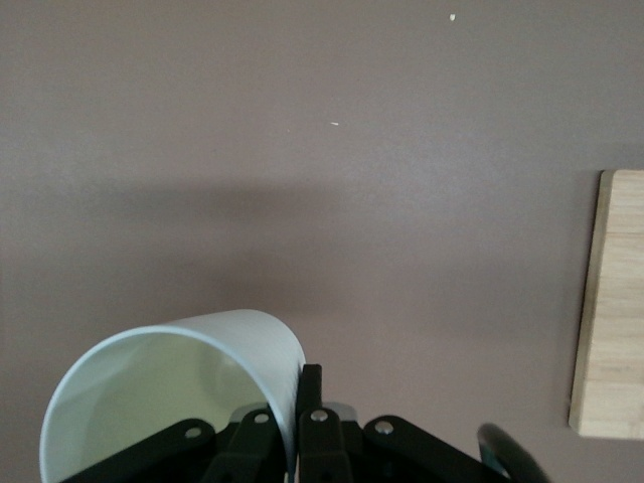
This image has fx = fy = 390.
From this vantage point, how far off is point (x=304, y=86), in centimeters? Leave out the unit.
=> 32.1
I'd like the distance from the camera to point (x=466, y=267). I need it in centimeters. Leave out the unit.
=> 34.1
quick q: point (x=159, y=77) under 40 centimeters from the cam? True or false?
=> True.
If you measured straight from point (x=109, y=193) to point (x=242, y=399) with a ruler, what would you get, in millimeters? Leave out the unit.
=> 227
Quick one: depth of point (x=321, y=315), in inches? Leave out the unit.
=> 13.7
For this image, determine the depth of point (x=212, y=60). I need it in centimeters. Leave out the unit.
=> 31.9
